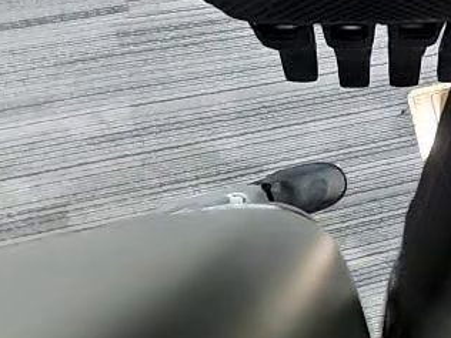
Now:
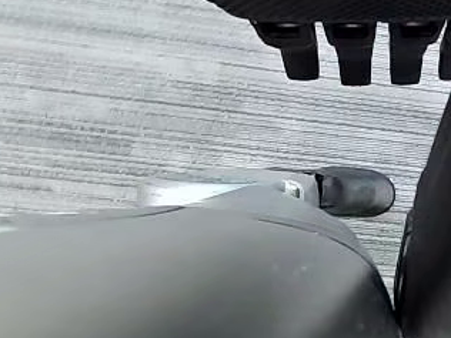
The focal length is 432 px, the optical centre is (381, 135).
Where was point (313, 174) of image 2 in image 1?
[259, 184]
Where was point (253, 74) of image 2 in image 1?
[170, 107]
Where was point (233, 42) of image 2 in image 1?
[133, 81]
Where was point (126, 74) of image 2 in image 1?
[37, 148]
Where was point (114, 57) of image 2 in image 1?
[19, 134]
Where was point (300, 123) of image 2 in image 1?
[231, 139]
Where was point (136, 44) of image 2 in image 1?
[37, 115]
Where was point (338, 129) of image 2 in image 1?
[271, 133]
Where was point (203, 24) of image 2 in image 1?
[100, 74]
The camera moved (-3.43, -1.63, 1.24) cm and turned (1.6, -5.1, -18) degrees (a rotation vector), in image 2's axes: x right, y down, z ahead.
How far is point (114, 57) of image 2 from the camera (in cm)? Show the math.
Match in image 1: (19, 134)
Lens distortion: small
Corrected for the turn = (19, 134) rotated by (-1.6, 5.1, 18) degrees = (95, 47)
Parallax in x = 95 − 114 = -19 px
Pixels from centre = 95 − 381 = -286 px
Depth = (focal length × move right − pixels from centre × move ahead) ÷ parallax = (432 × (-3.43) − (-286) × 1.24) ÷ (-19) = (-1481.76 − (-354.64)) ÷ (-19) = -1127.12 ÷ (-19) = 59.3 cm
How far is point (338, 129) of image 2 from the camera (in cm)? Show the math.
Match in image 1: (271, 133)
Lens distortion: small
Corrected for the turn = (271, 133) rotated by (-1.6, 5.1, 18) degrees = (315, 117)
Parallax in x = 315 − 338 = -23 px
Pixels from centre = 315 − 381 = -66 px
Depth = (focal length × move right − pixels from centre × move ahead) ÷ parallax = (432 × (-3.43) − (-66) × 1.24) ÷ (-23) = (-1481.76 − (-81.84)) ÷ (-23) = -1399.92 ÷ (-23) = 60.9 cm
